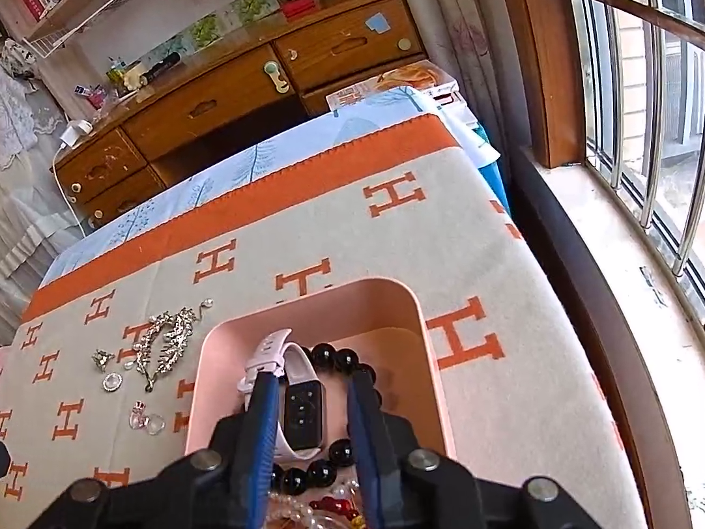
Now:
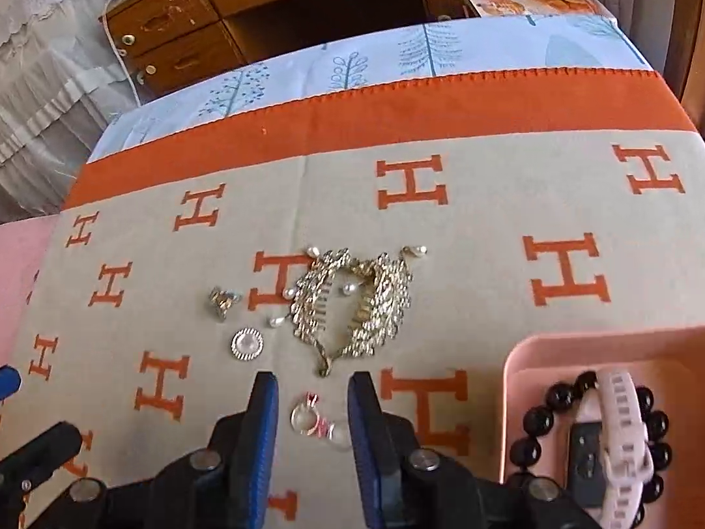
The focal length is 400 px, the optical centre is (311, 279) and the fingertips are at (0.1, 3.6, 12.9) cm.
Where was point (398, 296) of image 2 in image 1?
[185, 331]
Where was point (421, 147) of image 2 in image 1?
[227, 236]
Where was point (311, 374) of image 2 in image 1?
[143, 392]
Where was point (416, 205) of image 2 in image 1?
[215, 275]
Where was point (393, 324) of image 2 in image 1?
[181, 348]
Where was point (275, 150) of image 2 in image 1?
[145, 260]
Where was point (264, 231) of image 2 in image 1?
[131, 313]
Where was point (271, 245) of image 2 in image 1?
[133, 321]
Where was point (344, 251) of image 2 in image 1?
[166, 313]
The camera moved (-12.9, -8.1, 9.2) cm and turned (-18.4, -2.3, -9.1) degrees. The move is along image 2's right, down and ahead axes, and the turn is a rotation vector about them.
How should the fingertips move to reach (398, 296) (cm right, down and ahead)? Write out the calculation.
In image 1: (185, 331)
Lens distortion: small
Without the rotation = (185, 331) rotated by (18.4, 2.3, 9.1) degrees = (204, 182)
Disparity in x = 204 - 398 = -194 px
Pixels from centre = 204 - 311 = -107 px
Depth = (focal length * move right - pixels from centre * move ahead) / disparity = (400 * (-12.9) - (-107) * 9.2) / (-194) = (-5160 - (-984.4)) / (-194) = -4175.6 / (-194) = 21.5 cm
Right of the camera = (x - centre x) * depth / focal length = (398 - 311) * 21.5 / 400 = 4.7 cm
Down from the camera = (y - centre y) * depth / focal length = (296 - 279) * 21.5 / 400 = 0.9 cm
Offset = (right, down, depth) - fingertips = (4.7, 0.9, 21.5) - (0.1, 3.6, 12.9) = (4.6, -2.7, 8.6) cm
Is that point where the fingertips would close? no
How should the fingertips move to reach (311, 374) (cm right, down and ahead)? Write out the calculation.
In image 1: (143, 392)
Lens distortion: too large to triangulate
Estimated depth: about 21.8 cm
Right of the camera = (x - centre x) * depth / focal length = (311 - 311) * 21.8 / 400 = 0.0 cm
Down from the camera = (y - centre y) * depth / focal length = (374 - 279) * 21.8 / 400 = 5.2 cm
Offset = (right, down, depth) - fingertips = (0.0, 5.2, 21.8) - (0.1, 3.6, 12.9) = (-0.1, 1.6, 8.9) cm
Is that point where the fingertips would close? no
